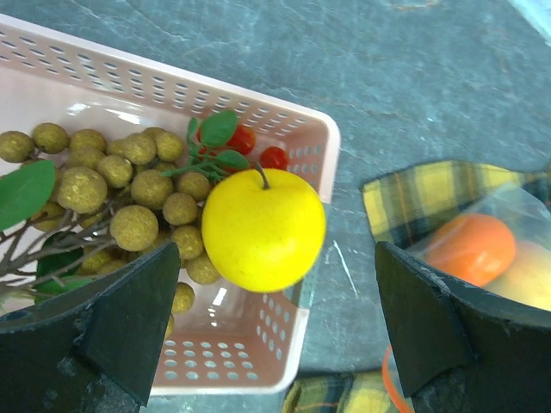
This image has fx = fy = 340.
Comparing the orange fruit at (473,247) and the pink perforated basket at (238,340), the object at the greater distance from the gripper's fingertips is the orange fruit.
Looking at the image, the pink perforated basket at (238,340) is positioned relative to the yellow fruit at (263,234) in this vertical direction: down.
toward the yellow fruit at (263,234), the camera-relative depth direction for the pink perforated basket at (238,340): closer
Which way the yellow fruit at (263,234) moves to reach the orange fruit at (473,247), left or right in the image: right.
